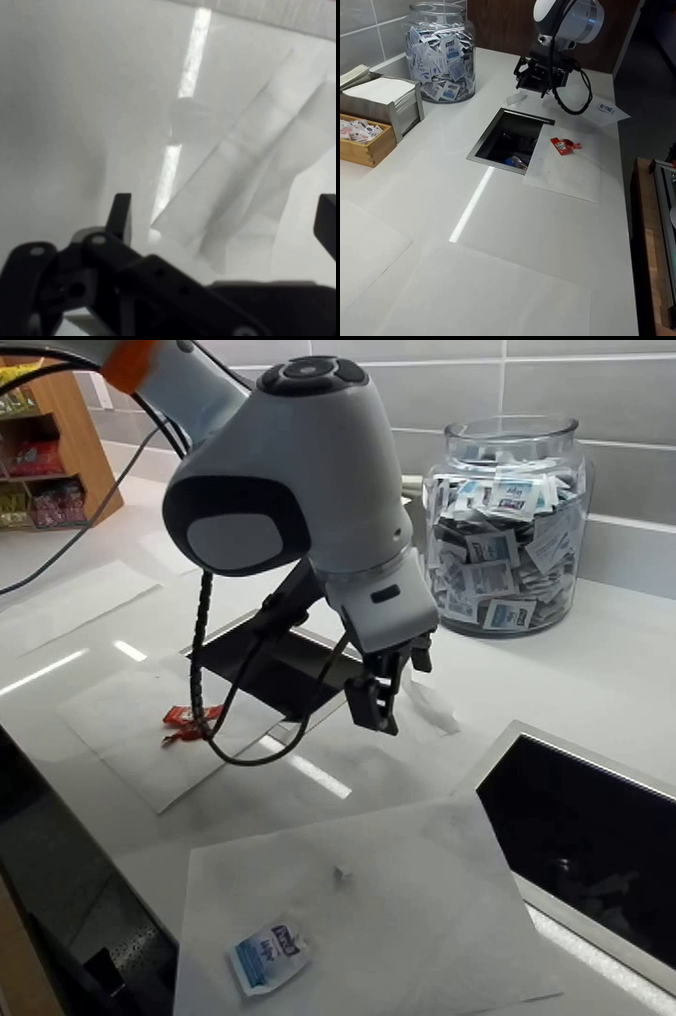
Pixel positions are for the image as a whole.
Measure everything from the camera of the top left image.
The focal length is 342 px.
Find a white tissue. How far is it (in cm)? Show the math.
Position in the image: (272, 135)
Edges: (199, 259), (324, 75)
Size in the image = sqrt((324 - 199)**2 + (259 - 75)**2) = 222 px
Physical size ~ 12.8 cm
Distance = focal length * physical size / size in the image = 342 * 12.8 / 222 = 19.7 cm
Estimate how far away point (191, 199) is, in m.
0.196
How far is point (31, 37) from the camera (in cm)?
14.5
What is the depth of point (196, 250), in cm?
21.1
